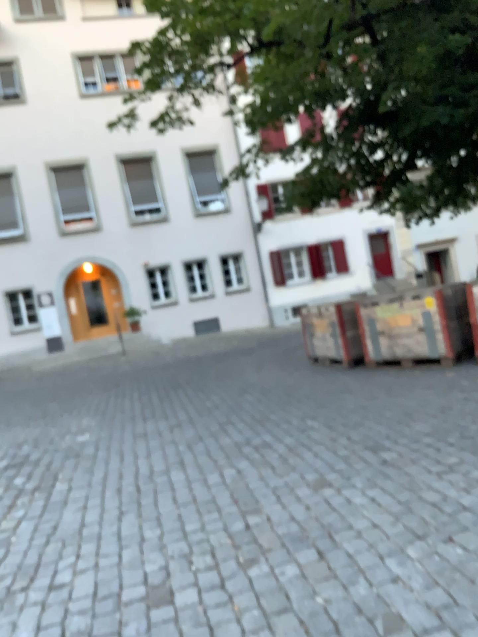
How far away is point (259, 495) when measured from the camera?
11.4ft

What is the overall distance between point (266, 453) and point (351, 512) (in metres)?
1.39

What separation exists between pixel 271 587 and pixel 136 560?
2.70 feet

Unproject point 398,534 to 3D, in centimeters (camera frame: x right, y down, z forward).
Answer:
(80, 111, 269)

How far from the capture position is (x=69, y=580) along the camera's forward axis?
277cm

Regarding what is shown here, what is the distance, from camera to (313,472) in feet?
12.2

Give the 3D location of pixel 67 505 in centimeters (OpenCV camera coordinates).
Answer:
(-122, 138, 385)

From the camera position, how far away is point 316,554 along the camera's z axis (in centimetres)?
262

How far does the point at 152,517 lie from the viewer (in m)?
3.38

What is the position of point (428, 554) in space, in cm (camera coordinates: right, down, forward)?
(87, 111, 247)

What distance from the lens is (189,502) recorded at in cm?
354

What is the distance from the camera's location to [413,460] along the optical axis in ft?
12.0

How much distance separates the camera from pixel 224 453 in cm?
453

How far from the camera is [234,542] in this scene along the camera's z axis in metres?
2.88
